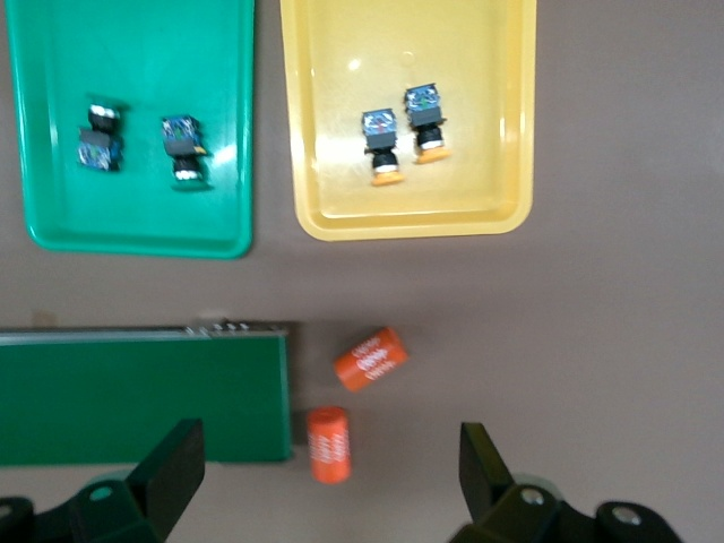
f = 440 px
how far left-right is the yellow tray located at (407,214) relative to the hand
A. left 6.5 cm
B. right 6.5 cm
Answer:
B
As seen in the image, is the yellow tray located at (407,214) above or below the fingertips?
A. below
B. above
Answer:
B
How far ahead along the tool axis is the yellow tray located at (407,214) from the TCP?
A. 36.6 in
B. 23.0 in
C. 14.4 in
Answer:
C
